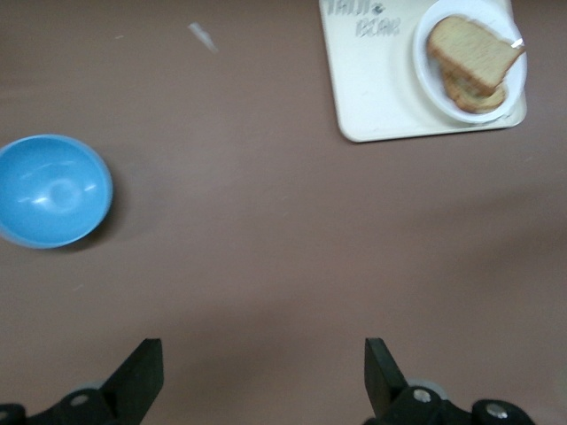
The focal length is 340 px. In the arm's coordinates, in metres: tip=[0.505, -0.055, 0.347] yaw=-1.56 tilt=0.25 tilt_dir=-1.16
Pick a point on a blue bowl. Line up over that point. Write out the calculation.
Blue bowl: pixel (56, 181)
Where the gripper would land: (226, 261)
Error right in the image ≈ -0.219 m
Error up in the image ≈ 0.113 m
Image right, in the arm's axes = (cos(yaw), sin(yaw)) = (cos(-1.56), sin(-1.56)) = (0.011, -1.000)
Image up, in the arm's axes = (-sin(yaw), cos(yaw)) = (1.000, 0.011)
Move = error right × image right + error up × image up = -0.219 × (0.011, -1.000) + 0.113 × (1.000, 0.011) = (0.111, 0.220) m
Goal = tip + move = (0.505, -0.055) + (0.111, 0.220) = (0.616, 0.165) m
Distance to move = √(0.111² + 0.220²) = 0.246 m
Lined up before moving (within 0.02 m)? 0.246 ≥ 0.02, so no
